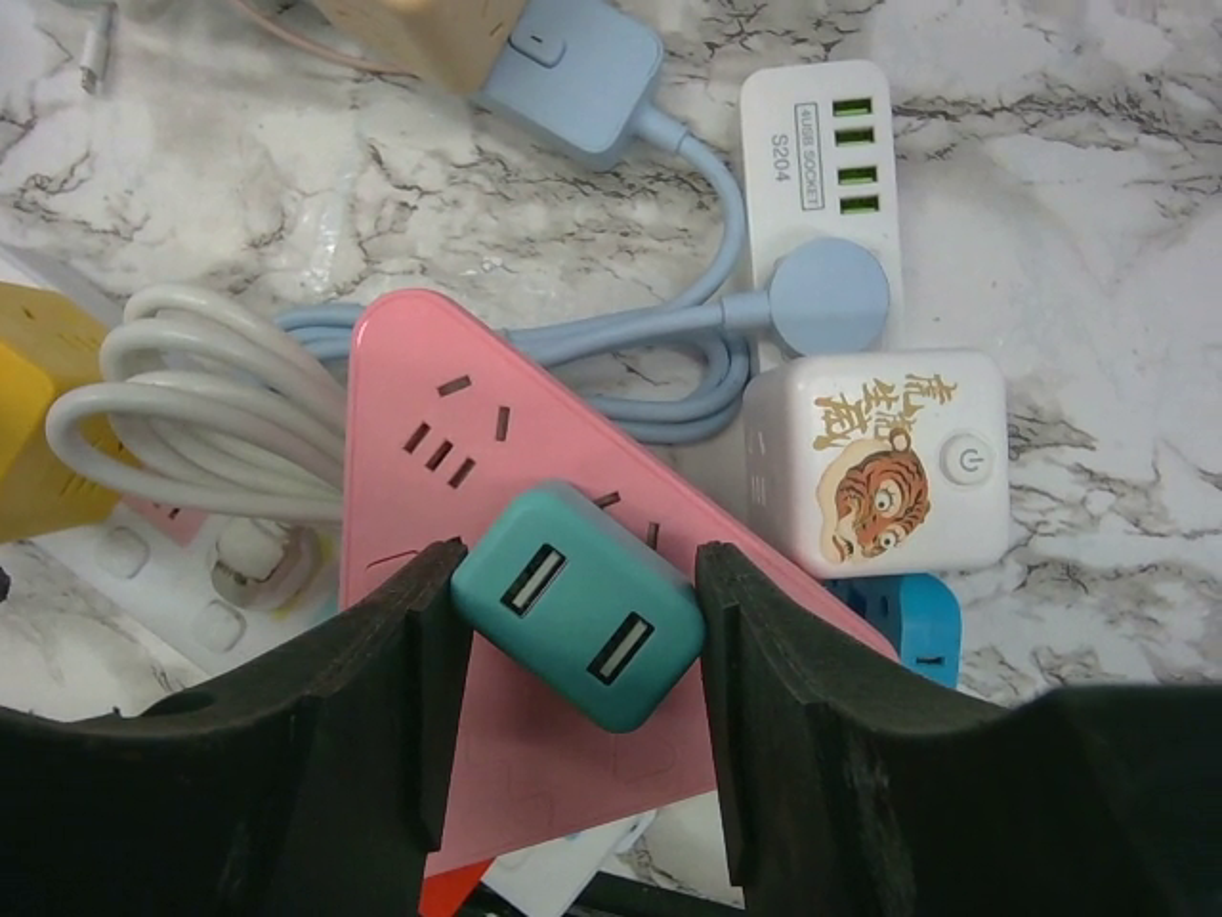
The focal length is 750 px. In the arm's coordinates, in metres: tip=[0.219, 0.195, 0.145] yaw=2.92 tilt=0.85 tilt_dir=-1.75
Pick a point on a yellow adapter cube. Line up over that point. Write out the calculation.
Yellow adapter cube: pixel (48, 339)
Spot straight below the gripper: (585, 561)
Offset right in the picture ~ -0.160 m
Offset up in the picture ~ 0.055 m
Picture right, in the arm's axes = (cos(yaw), sin(yaw)) = (cos(2.92), sin(2.92)) = (-0.976, 0.220)
Picture up, in the arm's axes = (-sin(yaw), cos(yaw)) = (-0.220, -0.976)
Move = offset right * picture right + offset up * picture up = -0.160 * (-0.976, 0.220) + 0.055 * (-0.220, -0.976) = (0.144, -0.089) m
Target = tip + move = (0.219, 0.195) + (0.144, -0.089) = (0.363, 0.106) m
Distance to move = sqrt(0.144**2 + (-0.089)**2) = 0.169 m
Already lined up (within 0.02 m)? 0.169 >= 0.02, so no
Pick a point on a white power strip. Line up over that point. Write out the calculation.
White power strip: pixel (816, 119)
Spot straight below the gripper: (585, 561)
Offset right in the picture ~ 0.067 m
Offset up in the picture ~ 0.128 m
Picture right, in the arm's axes = (cos(yaw), sin(yaw)) = (cos(2.92), sin(2.92)) = (-0.976, 0.220)
Picture up, in the arm's axes = (-sin(yaw), cos(yaw)) = (-0.220, -0.976)
Move = offset right * picture right + offset up * picture up = 0.067 * (-0.976, 0.220) + 0.128 * (-0.220, -0.976) = (-0.094, -0.110) m
Target = tip + move = (0.219, 0.195) + (-0.094, -0.110) = (0.125, 0.085) m
Distance to move = sqrt((-0.094)**2 + (-0.110)**2) = 0.145 m
Already lined up (within 0.02 m)? 0.145 >= 0.02, so no
